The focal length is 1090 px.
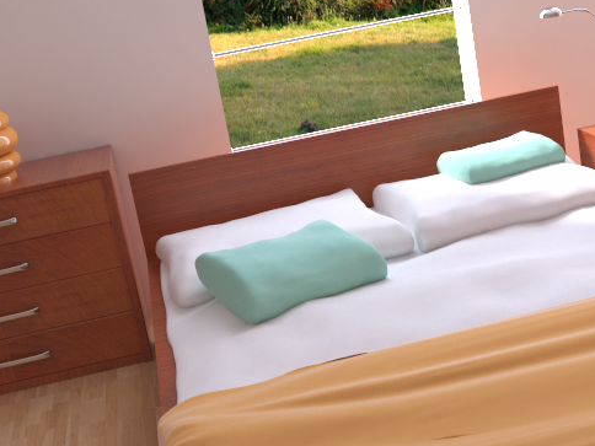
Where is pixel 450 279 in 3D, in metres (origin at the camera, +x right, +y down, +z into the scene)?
(0.38, 0.14, 2.69)

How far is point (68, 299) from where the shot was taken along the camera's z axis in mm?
3320

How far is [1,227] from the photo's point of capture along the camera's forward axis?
3236mm

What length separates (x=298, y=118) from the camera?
19.2 feet

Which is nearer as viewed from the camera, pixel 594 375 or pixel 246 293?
pixel 594 375

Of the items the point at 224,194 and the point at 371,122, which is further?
the point at 371,122

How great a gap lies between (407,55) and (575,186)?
2879mm

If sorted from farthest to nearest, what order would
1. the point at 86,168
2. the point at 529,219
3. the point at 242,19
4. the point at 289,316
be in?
the point at 242,19
the point at 86,168
the point at 529,219
the point at 289,316

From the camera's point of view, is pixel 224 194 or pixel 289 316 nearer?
pixel 289 316

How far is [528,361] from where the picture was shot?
7.04 feet

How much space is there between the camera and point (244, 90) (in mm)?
5747

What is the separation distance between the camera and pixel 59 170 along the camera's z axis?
11.0 feet

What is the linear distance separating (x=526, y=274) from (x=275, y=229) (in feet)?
2.65

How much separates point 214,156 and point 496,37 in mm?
1087

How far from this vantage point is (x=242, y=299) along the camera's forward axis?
105 inches

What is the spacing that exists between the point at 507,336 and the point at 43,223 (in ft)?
5.14

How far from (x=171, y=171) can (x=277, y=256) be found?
30.9 inches

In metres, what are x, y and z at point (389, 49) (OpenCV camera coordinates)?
(0.49, -0.93, 5.82)

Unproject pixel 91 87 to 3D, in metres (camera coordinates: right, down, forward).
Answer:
(-0.67, -0.44, 3.57)

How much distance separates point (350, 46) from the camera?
5.79 meters

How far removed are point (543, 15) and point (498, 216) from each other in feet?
2.22

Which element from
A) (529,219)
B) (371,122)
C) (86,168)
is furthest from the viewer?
(371,122)

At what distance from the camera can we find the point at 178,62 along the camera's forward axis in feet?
11.8
